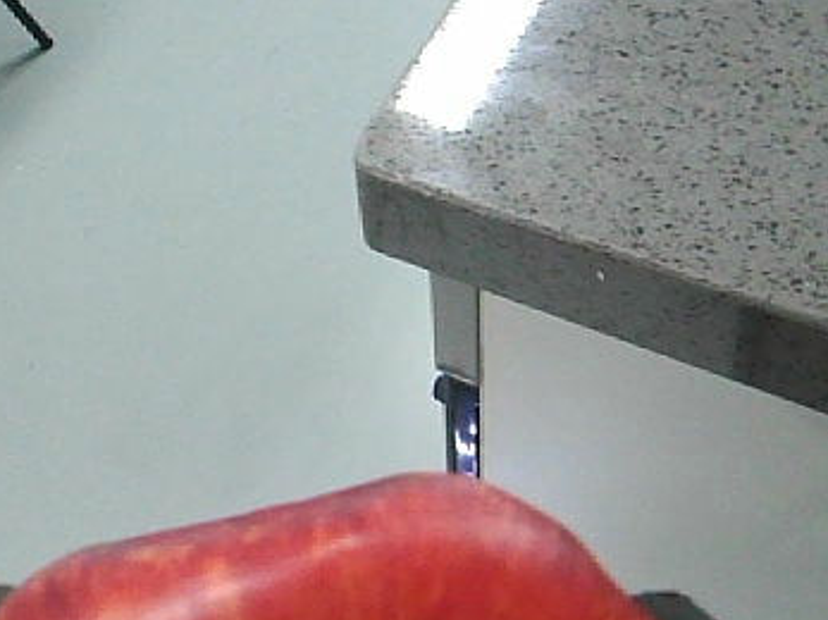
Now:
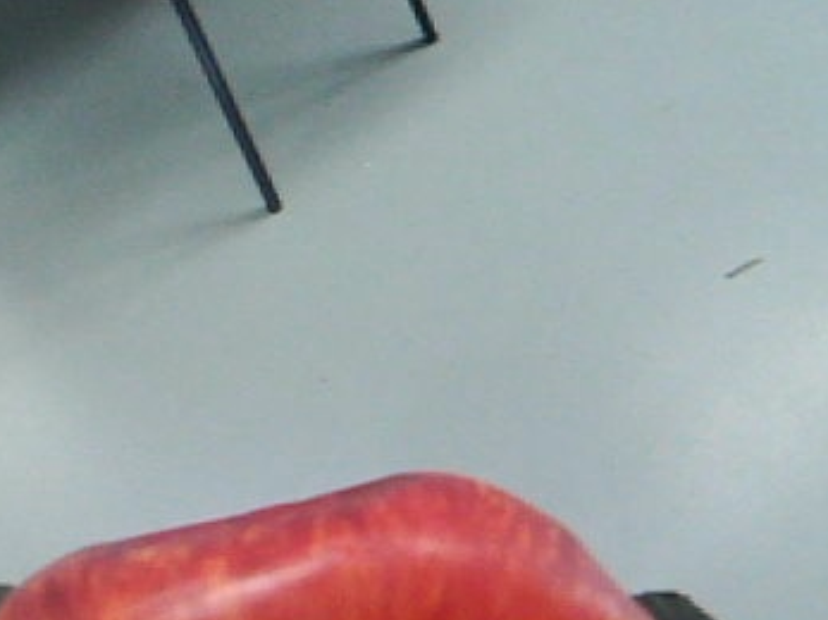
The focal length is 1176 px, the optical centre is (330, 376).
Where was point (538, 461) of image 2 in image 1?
[247, 378]
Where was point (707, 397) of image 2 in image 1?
[374, 280]
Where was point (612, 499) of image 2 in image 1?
[318, 389]
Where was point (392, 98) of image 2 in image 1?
[26, 106]
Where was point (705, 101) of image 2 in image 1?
[304, 37]
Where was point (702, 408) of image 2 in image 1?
[373, 291]
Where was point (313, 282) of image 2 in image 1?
out of view
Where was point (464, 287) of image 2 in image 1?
[139, 251]
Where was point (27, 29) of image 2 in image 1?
out of view
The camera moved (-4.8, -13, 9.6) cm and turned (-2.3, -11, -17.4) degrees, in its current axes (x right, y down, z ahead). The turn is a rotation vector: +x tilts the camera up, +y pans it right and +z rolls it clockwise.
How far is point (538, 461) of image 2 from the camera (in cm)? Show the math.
In image 1: (247, 378)
Lens distortion: small
With the camera's turn undone = (247, 378) rotated by (2.3, 11, 17.4) degrees = (481, 340)
Disparity in y = 340 - 461 = -121 px
Pixels from centre = 340 - 376 = -36 px
Depth = (focal length × move down - pixels from centre × move ahead) / disparity = (1176 × (-13) - (-36) × 9.6) / (-121) = (-15288 - (-345.6)) / (-121) = -14942.4 / (-121) = 123.5 cm
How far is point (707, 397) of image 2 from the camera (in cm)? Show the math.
In image 1: (374, 280)
Lens distortion: small
With the camera's turn undone = (374, 280) rotated by (2.3, 11, 17.4) degrees = (637, 282)
Disparity in y = 282 - 397 = -115 px
Pixels from centre = 282 - 376 = -94 px
Depth = (focal length × move down - pixels from centre × move ahead) / disparity = (1176 × (-13) - (-94) × 9.6) / (-115) = (-15288 - (-902.4)) / (-115) = -14385.6 / (-115) = 125.1 cm
